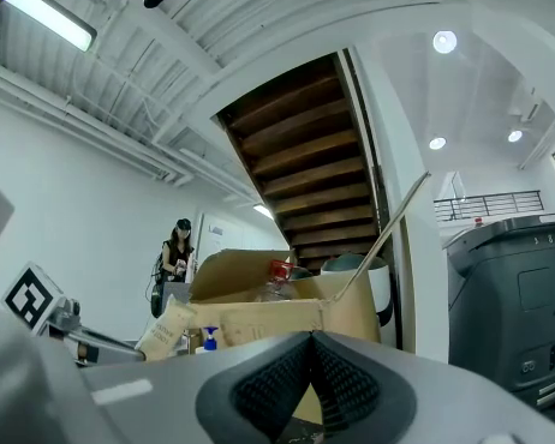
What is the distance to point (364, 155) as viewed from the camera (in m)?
1.453

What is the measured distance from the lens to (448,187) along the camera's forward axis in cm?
400.4

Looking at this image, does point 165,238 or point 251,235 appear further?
point 251,235

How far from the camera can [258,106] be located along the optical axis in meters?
1.599

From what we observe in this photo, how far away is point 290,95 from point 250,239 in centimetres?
270.5

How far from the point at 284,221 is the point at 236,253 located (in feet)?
6.023

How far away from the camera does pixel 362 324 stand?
0.387 metres

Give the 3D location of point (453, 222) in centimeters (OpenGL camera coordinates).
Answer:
(522.6, 15.5, -391.9)

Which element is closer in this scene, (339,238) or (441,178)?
(339,238)

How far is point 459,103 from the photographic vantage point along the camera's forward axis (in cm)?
239.5

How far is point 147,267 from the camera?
6.963 feet

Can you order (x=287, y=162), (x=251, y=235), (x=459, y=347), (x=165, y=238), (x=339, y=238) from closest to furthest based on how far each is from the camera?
(x=459, y=347)
(x=287, y=162)
(x=339, y=238)
(x=165, y=238)
(x=251, y=235)

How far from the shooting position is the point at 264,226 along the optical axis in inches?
160.04

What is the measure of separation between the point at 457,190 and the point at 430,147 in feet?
5.239

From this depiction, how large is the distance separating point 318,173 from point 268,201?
0.722 m

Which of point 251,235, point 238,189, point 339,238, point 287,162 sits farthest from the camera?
point 251,235

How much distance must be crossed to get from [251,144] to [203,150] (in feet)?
2.728

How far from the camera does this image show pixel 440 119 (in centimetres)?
296.4

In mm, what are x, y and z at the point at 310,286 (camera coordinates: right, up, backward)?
(159, -320, -855)

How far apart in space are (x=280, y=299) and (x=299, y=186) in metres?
1.465

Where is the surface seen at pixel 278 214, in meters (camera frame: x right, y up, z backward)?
(0.005, 0.100, -2.312)

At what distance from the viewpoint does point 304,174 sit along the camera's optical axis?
1897mm

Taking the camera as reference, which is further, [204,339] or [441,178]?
[441,178]
